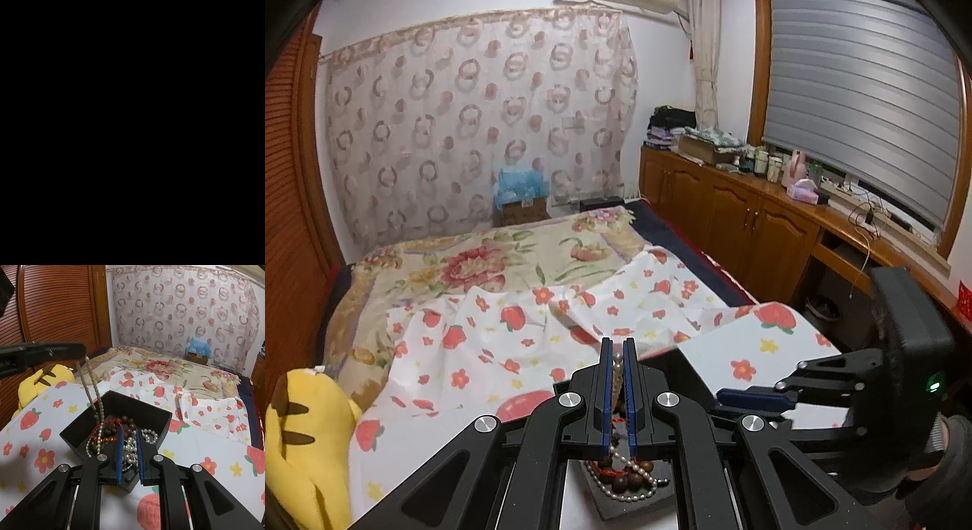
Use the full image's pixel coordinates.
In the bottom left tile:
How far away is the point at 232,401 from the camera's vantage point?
0.603 meters

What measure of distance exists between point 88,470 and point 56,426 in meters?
0.238

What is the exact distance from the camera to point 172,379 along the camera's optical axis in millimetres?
903

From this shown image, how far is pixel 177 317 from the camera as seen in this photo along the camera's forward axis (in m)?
1.473

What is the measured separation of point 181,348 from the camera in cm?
174.0

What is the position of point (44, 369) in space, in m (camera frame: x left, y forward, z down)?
(0.494, 0.574, -0.166)

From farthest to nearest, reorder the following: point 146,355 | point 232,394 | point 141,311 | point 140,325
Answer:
point 140,325 → point 141,311 → point 146,355 → point 232,394

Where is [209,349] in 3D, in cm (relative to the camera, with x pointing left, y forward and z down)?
(-109.9, 145.0, -70.0)

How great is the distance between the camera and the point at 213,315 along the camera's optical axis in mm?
1195

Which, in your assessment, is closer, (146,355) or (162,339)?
(146,355)

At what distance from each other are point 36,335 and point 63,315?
0.285 metres

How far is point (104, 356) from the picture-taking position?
1123 mm

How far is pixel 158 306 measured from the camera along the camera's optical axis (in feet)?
4.867

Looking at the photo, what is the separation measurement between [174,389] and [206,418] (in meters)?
0.265

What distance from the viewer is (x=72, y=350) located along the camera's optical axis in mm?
109

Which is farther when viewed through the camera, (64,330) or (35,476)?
(64,330)

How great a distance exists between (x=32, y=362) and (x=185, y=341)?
198.6cm
